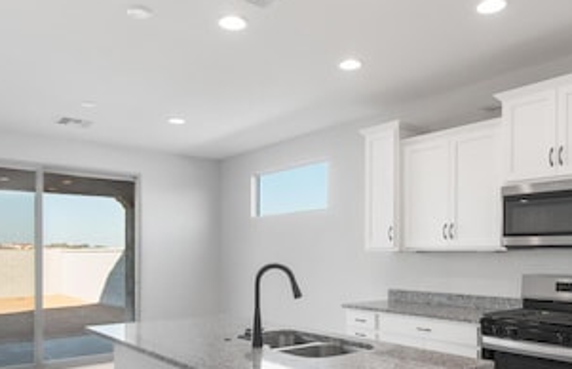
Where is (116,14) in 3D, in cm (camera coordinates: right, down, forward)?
(-97, -96, 295)

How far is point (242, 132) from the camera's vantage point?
18.7 ft

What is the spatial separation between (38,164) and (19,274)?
51.1 inches

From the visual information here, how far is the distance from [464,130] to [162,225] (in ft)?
14.4

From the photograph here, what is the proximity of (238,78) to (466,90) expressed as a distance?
1879 millimetres

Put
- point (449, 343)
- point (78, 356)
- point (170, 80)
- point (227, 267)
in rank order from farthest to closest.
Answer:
point (227, 267) > point (78, 356) > point (170, 80) > point (449, 343)

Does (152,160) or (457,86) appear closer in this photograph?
(457,86)

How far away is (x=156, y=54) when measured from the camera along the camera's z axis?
3.52 meters

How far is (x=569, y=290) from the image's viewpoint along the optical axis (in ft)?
10.7

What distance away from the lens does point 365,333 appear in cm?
408

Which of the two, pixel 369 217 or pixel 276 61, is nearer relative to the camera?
pixel 276 61

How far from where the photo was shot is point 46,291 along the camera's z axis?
18.9 ft

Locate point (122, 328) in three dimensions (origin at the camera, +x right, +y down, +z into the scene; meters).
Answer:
(-0.97, 0.86, 2.88)

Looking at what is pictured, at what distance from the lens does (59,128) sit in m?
5.56

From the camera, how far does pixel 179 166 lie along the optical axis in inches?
277

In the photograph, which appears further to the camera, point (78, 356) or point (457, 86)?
point (78, 356)

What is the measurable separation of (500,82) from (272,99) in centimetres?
190

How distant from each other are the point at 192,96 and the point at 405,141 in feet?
6.21

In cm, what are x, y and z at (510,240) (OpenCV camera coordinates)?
(154, 40, 333)

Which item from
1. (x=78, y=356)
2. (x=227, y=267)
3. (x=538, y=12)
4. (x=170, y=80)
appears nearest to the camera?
(x=538, y=12)

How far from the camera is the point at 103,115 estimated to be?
5049mm

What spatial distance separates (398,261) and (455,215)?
943 mm

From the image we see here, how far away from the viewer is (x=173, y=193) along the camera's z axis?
6937 millimetres
